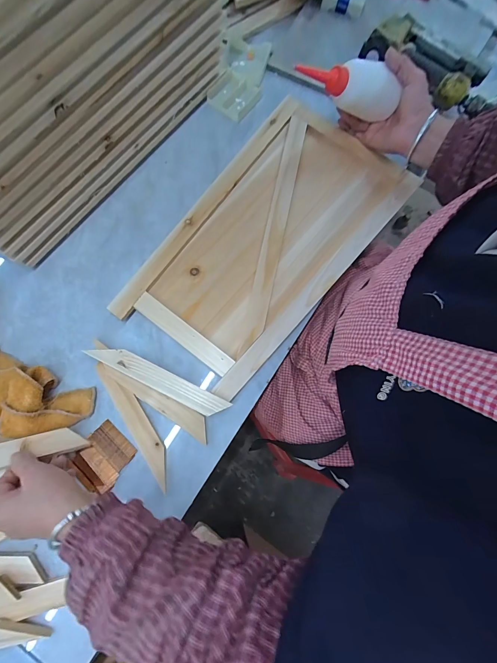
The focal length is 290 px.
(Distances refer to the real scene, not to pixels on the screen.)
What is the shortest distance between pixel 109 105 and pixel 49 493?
44.1 centimetres

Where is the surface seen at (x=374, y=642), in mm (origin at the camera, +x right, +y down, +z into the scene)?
(63, 157, 141)

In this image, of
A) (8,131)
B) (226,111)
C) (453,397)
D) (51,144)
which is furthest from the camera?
(226,111)

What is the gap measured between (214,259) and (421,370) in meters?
0.309

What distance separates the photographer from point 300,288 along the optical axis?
0.427m

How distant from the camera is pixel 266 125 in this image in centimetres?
49.3

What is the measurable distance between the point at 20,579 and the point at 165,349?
1.021ft

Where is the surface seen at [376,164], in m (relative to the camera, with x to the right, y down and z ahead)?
(0.196, -0.257, 0.496)

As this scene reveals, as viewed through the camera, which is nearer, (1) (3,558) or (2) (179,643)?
(2) (179,643)

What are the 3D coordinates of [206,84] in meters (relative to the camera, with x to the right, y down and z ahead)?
(-0.071, -0.390, 0.489)

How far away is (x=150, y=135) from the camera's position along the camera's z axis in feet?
1.476

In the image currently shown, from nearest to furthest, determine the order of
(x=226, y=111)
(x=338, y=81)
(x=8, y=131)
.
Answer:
1. (x=8, y=131)
2. (x=338, y=81)
3. (x=226, y=111)

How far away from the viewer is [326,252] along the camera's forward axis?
1.471 feet

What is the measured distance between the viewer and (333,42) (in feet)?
1.973

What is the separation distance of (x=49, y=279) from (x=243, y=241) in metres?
0.286

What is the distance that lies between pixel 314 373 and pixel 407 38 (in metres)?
0.577

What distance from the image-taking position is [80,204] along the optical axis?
0.408 m

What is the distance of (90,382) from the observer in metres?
0.367

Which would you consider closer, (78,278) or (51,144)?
(51,144)

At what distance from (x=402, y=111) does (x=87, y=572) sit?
63.8cm

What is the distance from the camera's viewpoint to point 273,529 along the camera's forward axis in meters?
0.944

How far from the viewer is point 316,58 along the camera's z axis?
611mm

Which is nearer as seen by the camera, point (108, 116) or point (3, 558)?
point (3, 558)
